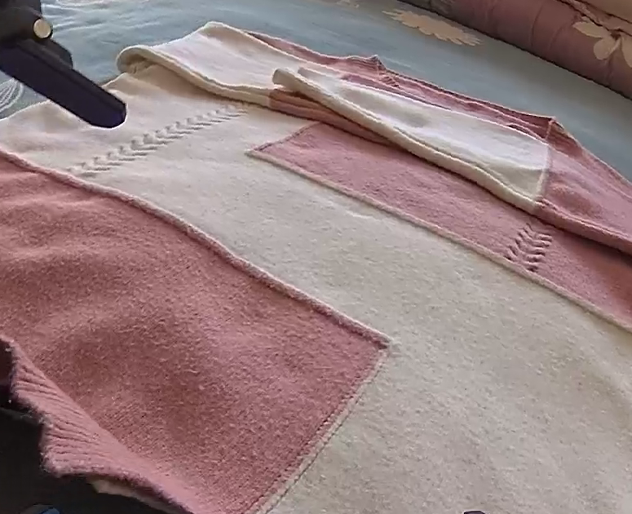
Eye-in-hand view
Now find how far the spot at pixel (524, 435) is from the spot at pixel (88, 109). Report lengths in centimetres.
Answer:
21.0 cm
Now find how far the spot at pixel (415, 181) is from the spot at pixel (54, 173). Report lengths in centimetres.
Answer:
21.9 cm
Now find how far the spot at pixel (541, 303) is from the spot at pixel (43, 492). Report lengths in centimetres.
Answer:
25.2 cm
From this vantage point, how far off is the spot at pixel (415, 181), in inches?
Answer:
15.2 in
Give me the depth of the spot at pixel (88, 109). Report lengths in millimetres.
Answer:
205 mm
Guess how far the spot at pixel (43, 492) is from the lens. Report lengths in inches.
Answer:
6.8 in
